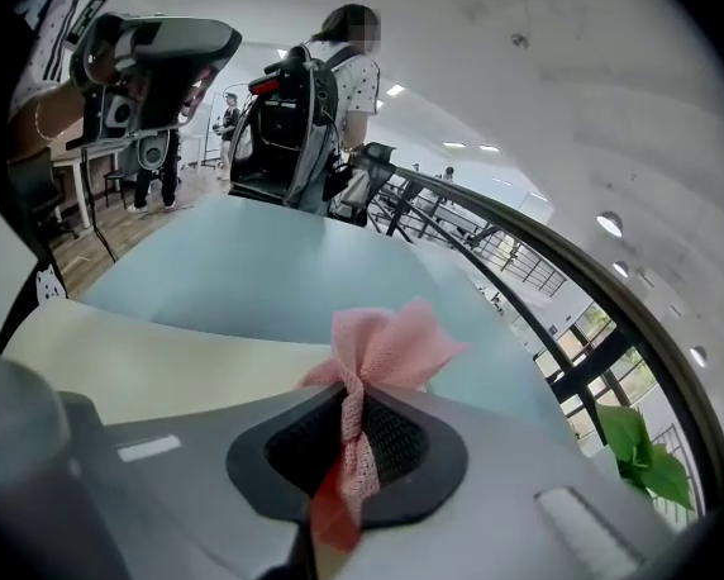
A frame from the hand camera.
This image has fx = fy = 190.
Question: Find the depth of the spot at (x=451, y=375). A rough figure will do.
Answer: Approximately 24 cm.

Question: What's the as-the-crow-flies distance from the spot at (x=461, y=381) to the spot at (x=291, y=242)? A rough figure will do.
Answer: Approximately 38 cm.

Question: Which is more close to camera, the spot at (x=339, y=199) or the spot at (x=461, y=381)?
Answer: The spot at (x=461, y=381).

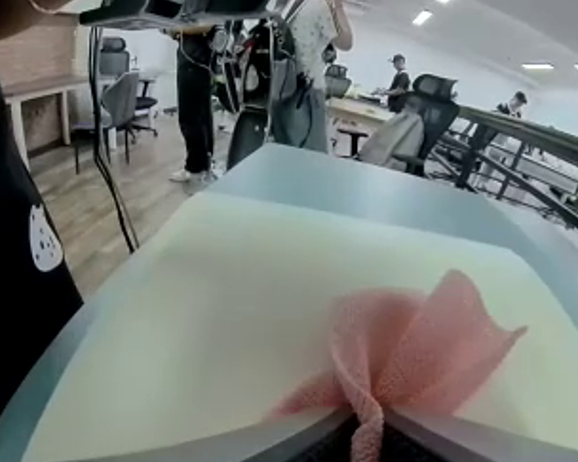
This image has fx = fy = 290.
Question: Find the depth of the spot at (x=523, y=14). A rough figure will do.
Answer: Approximately 204 cm.

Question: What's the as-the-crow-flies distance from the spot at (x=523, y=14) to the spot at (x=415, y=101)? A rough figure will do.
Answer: Approximately 215 cm.

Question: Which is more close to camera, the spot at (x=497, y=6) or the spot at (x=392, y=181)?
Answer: The spot at (x=392, y=181).

